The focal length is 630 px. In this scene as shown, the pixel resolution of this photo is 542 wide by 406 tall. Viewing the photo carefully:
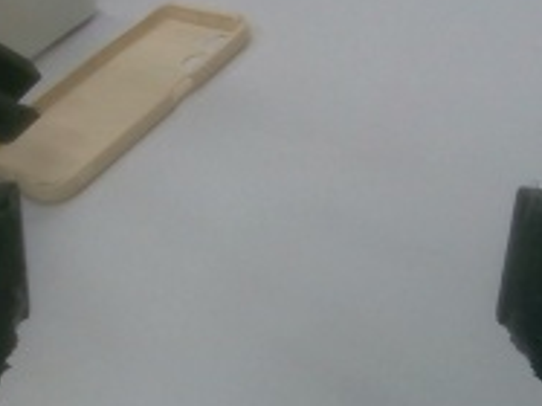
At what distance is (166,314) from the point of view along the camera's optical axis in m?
0.254

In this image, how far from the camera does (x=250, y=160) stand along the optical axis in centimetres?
30.8

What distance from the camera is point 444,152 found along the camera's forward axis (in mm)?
289

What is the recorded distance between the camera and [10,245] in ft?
0.268

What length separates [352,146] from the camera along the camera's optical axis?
30.3 cm

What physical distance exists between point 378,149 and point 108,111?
0.159 metres

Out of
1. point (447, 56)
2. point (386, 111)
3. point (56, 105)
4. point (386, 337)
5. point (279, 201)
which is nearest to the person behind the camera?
point (386, 337)

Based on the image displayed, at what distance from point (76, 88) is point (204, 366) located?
221 millimetres

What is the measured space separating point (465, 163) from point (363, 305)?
84mm

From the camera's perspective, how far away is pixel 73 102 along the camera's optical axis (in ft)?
1.222

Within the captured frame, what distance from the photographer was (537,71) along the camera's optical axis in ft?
1.036

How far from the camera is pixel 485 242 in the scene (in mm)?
252

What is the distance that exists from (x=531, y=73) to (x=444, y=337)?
155 mm

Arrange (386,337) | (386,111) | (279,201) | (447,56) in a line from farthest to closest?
(447,56) → (386,111) → (279,201) → (386,337)

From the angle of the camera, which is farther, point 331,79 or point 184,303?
point 331,79

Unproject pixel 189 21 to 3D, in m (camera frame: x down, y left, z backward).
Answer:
(-0.121, 0.055, -0.412)

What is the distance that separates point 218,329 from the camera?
245mm

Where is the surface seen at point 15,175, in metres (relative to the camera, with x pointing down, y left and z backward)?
(-0.015, 0.136, -0.323)

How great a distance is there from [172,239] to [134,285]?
28 millimetres

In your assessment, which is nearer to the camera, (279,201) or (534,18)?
(279,201)

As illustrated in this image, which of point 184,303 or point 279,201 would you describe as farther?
point 279,201

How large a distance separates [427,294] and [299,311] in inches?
1.86

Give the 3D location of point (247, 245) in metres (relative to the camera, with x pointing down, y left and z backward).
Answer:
(0.018, 0.011, -0.271)
